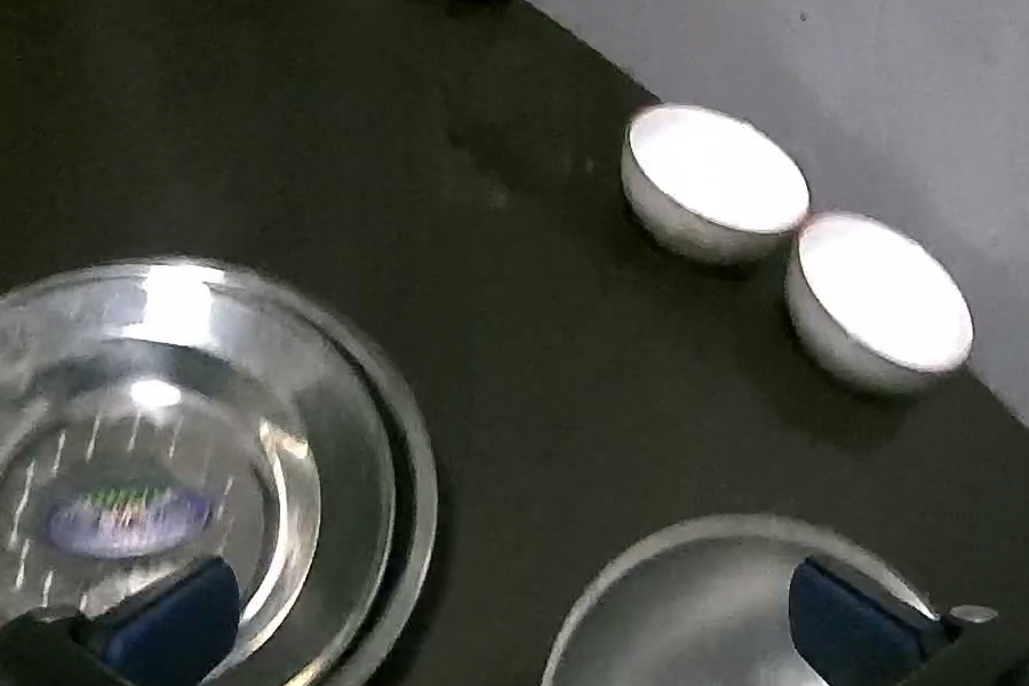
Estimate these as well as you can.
Between the white bowl seen at x=742, y=208 and the large shiny steel bowl seen at x=113, y=425, the object deeper in the scene is the white bowl.
The estimated width of the white bowl seen at x=742, y=208 is 82 mm.
A straight line from the large shiny steel bowl seen at x=113, y=425 to the white bowl seen at x=742, y=208 would be 271 mm long.
